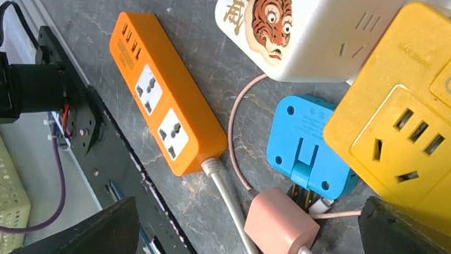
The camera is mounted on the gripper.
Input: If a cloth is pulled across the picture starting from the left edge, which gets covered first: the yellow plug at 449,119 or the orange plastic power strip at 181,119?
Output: The orange plastic power strip.
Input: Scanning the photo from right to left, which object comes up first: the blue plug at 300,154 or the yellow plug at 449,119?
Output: The yellow plug.
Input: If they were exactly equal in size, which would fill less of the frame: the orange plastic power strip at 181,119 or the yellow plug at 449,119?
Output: The orange plastic power strip.
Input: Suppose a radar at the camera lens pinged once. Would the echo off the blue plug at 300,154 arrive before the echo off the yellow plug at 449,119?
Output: No.
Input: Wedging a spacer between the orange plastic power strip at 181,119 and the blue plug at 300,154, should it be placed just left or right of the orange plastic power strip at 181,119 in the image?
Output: Right.
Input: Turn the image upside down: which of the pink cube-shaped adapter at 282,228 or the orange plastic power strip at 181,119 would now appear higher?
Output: The pink cube-shaped adapter.
